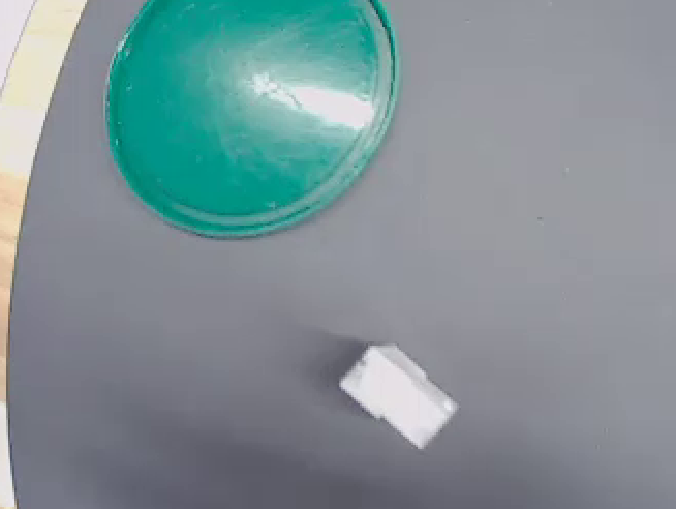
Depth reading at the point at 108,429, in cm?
around 16.6 cm

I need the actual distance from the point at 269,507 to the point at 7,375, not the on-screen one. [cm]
around 10.8 cm

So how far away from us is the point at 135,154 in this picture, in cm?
around 15.8 cm

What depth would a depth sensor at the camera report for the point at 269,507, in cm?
around 15.8 cm

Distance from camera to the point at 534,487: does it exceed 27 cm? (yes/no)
no

